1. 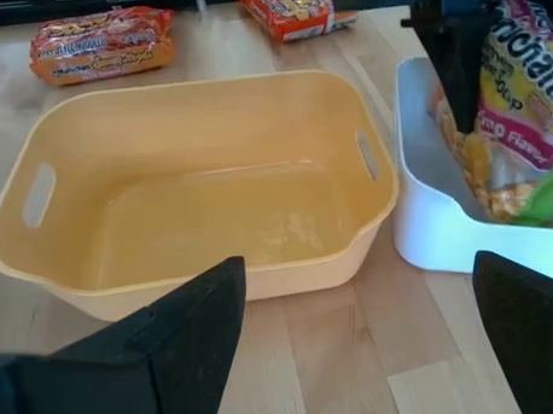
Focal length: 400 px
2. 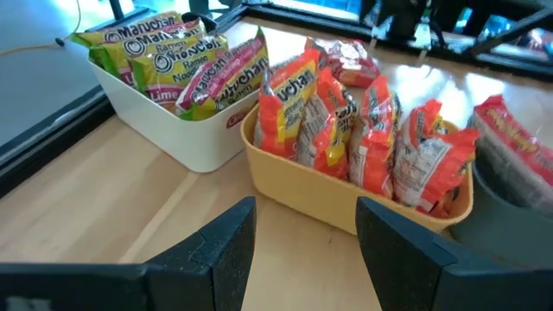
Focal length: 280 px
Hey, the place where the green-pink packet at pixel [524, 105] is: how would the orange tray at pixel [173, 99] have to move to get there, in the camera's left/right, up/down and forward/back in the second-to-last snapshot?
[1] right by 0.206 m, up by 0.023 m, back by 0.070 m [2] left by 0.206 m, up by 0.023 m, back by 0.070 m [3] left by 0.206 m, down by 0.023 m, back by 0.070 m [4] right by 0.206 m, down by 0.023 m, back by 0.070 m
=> 4
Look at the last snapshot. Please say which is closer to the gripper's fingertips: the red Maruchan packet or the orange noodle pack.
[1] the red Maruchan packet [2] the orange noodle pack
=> 2
